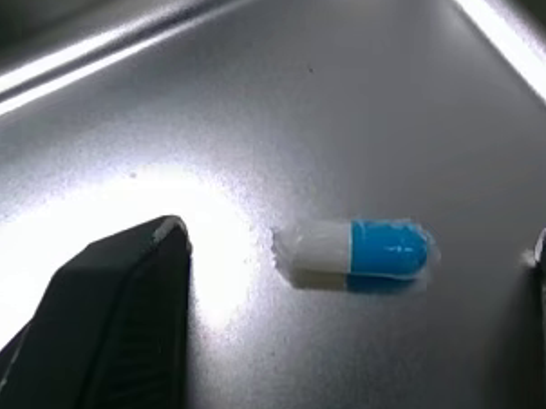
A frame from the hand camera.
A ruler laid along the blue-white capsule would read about 2 cm.
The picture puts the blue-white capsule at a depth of 10 cm.
